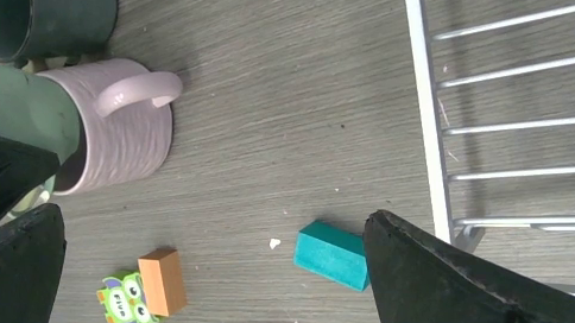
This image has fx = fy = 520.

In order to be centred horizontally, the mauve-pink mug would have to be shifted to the right.
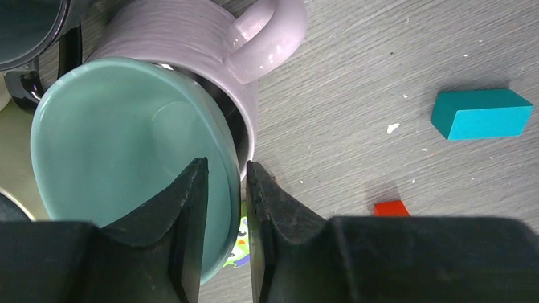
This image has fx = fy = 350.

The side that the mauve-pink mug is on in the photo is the left.
